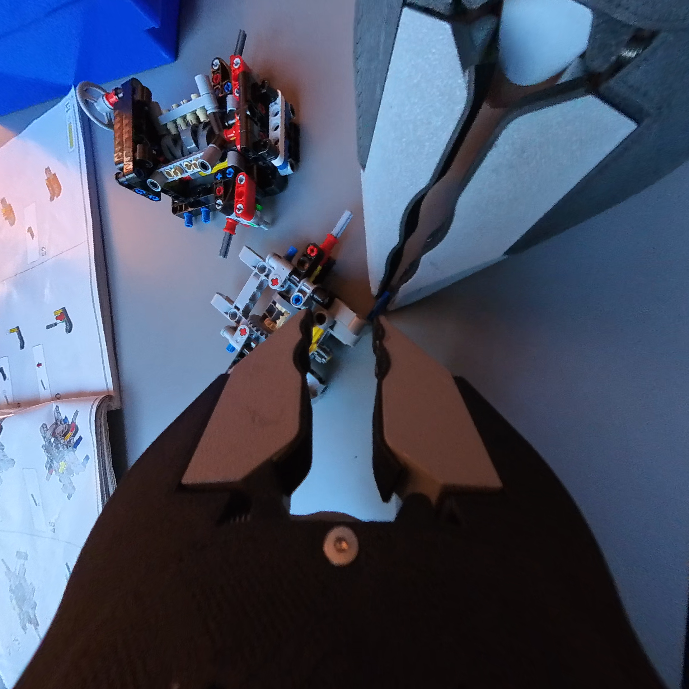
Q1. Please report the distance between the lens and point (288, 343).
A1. 10.8 centimeters

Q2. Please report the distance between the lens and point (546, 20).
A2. 7.3 centimeters

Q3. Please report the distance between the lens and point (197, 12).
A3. 20.4 centimeters

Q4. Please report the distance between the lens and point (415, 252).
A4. 15.2 centimeters

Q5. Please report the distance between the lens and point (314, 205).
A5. 17.2 centimeters

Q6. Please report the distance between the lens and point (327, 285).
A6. 16.8 centimeters

